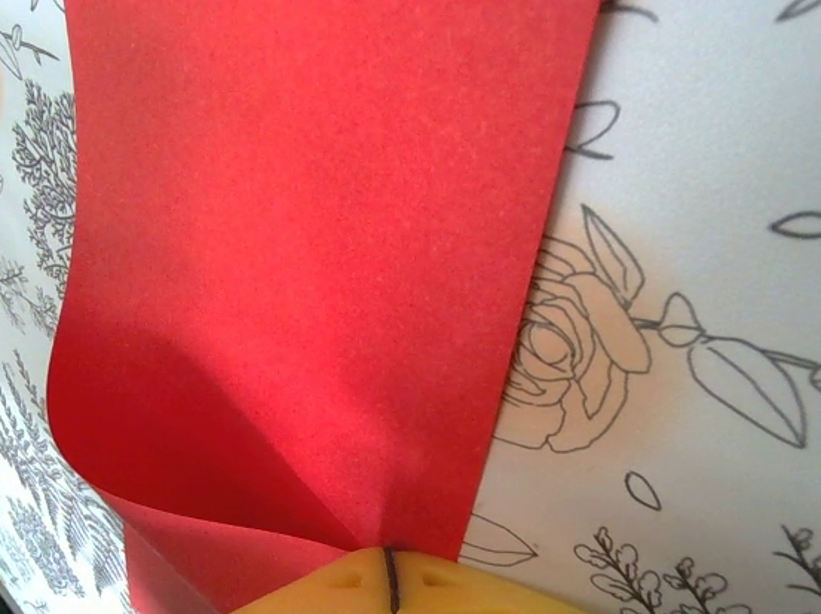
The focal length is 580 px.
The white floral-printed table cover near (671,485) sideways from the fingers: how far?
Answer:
Best guess: 27 mm to the right.
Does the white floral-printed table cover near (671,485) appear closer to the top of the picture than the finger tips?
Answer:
Yes.
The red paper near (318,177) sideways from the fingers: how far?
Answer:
Best guess: 10 mm to the left.
